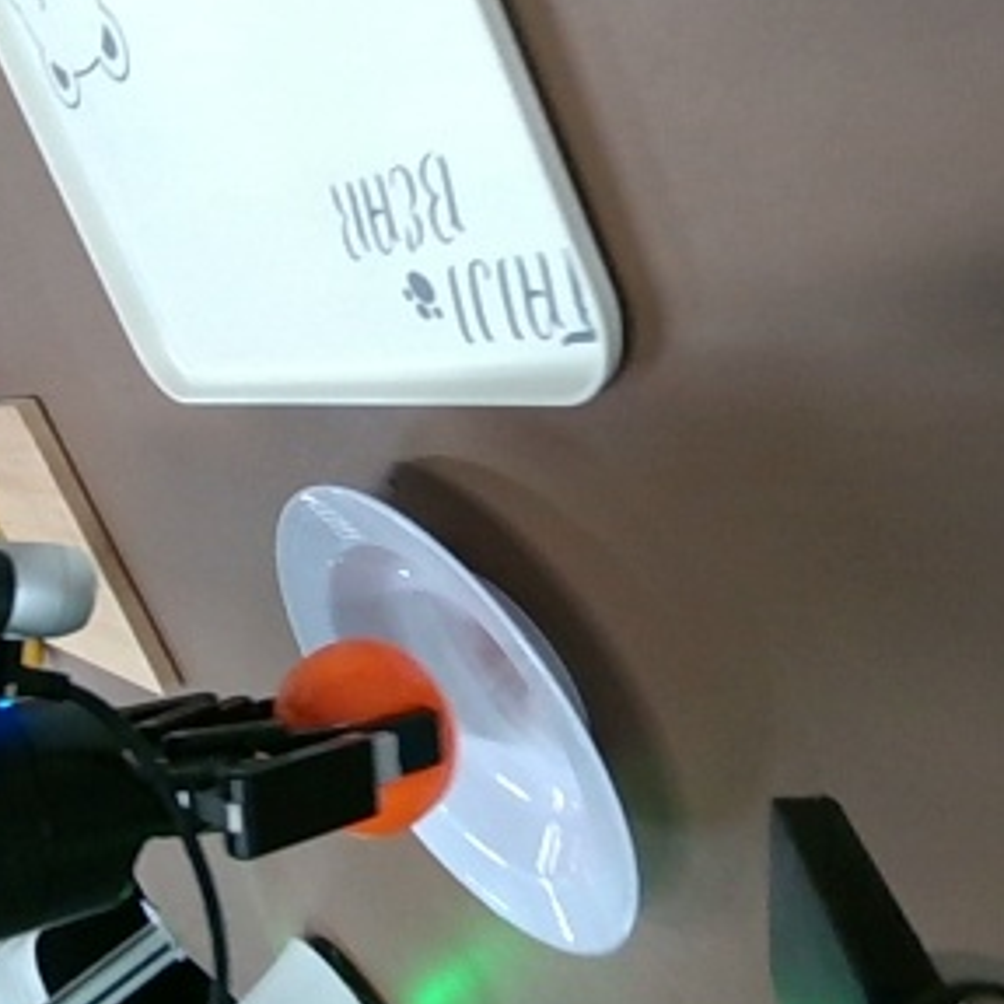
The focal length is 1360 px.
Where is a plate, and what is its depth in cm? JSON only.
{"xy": [529, 827], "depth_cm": 56.7}
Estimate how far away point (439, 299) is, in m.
0.472
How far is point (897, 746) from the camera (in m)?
0.388
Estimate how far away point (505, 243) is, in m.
0.425
